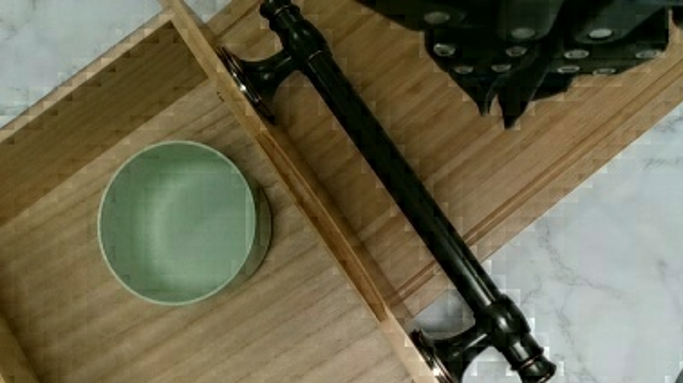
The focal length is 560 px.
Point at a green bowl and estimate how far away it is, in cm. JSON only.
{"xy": [181, 221], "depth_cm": 42.1}
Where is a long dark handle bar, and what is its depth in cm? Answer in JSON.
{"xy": [398, 185], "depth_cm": 36.1}
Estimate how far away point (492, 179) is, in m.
0.43
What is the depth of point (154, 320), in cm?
42.1
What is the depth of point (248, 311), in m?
0.42
